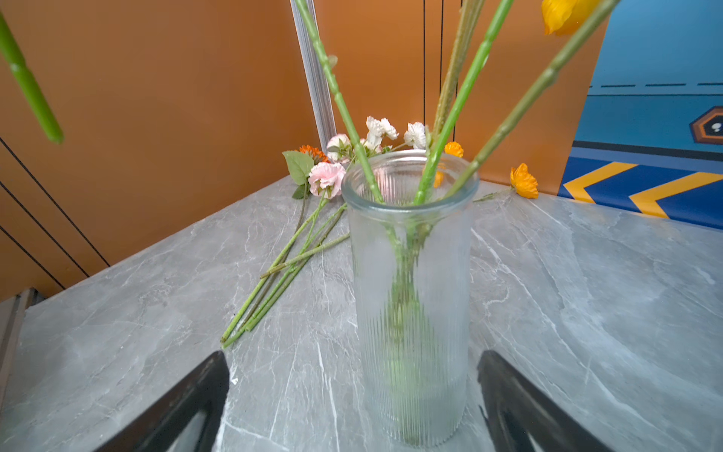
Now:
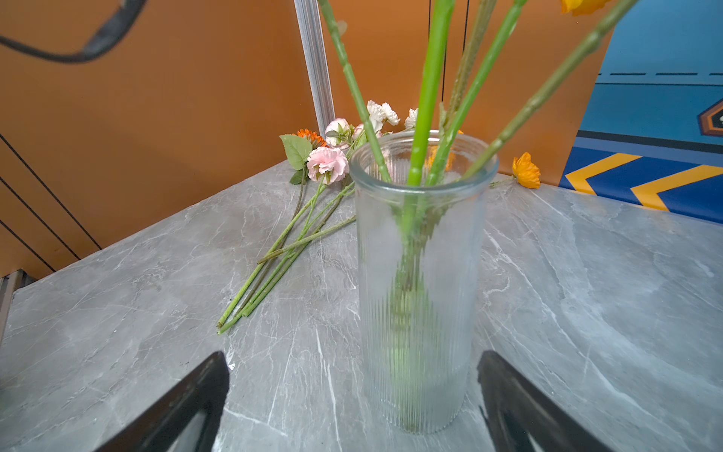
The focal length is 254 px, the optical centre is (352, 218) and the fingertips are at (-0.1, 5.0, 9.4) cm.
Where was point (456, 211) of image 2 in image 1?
[444, 227]
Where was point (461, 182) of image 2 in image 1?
[444, 200]
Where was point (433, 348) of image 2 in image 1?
[431, 360]
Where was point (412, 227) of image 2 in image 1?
[404, 242]
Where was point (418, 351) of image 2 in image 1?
[413, 363]
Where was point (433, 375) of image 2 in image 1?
[431, 387]
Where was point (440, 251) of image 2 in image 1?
[432, 264]
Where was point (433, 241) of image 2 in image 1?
[425, 255]
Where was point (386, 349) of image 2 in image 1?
[383, 362]
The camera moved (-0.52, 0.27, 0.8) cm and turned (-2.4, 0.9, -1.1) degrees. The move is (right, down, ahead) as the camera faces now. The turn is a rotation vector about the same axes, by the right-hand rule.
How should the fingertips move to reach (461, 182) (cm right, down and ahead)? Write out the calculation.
In image 1: (444, 200)
Lens distortion: small
Without the rotation = (444, 200) rotated by (2.4, -0.9, 1.1) degrees = (440, 191)
Parallax in x = 440 - 461 = -21 px
Pixels from centre = 440 - 352 = 88 px
Depth = (focal length × move right - pixels from centre × move ahead) / parallax = (254 × (-0.52) - 88 × 0.8) / (-21) = (-132.08 - 70.4) / (-21) = -202.48 / (-21) = 9.6 cm
Right of the camera = (x - centre x) × depth / focal length = (461 - 352) × 9.6 / 254 = 4.1 cm
Down from the camera = (y - centre y) × depth / focal length = (182 - 218) × 9.6 / 254 = -1.4 cm
From the fingertips = (right, down, depth) - fingertips = (4.1, -1.4, 9.6) - (-0.1, 5.0, 9.4) = (4.2, -6.4, 0.2) cm
If I closed now, would that point be between the fingertips? no
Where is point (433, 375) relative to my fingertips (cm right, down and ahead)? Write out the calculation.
In image 1: (431, 387)
Lens distortion: small
Without the rotation = (431, 387) rotated by (2.4, -0.9, 1.1) degrees = (422, 373)
Parallax in x = 422 - 433 = -11 px
Pixels from centre = 422 - 352 = 70 px
Depth = (focal length × move right - pixels from centre × move ahead) / parallax = (254 × (-0.52) - 70 × 0.8) / (-11) = (-132.08 - 56) / (-11) = -188.08 / (-11) = 17.1 cm
Right of the camera ≈ 5.5 cm
Down from the camera ≈ 10.0 cm
From the fingertips = (right, down, depth) - fingertips = (5.5, 10.0, 17.1) - (-0.1, 5.0, 9.4) = (5.6, 5.0, 7.7) cm
If I closed now, would that point be between the fingertips? no
